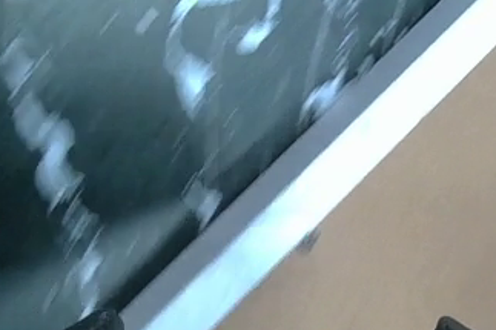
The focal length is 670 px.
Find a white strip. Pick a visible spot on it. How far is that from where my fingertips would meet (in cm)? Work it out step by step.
Where the fingertips would meet: pixel (273, 325), depth ≈ 14.9 cm
White strip: pixel (389, 100), depth ≈ 19.0 cm
Ahead = object depth − fingertip depth = 19.0 − 14.9 = 4.1 cm
Right of the fingertips ≈ 3.2 cm
Down from the fingertips ≈ -5.9 cm
Total distance = √(ahead² + right² + down²) = √(4.1² + 3.2² + (-5.9)²) = 7.9 cm
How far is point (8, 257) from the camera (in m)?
0.164
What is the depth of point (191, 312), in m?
0.184
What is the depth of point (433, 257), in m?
0.219
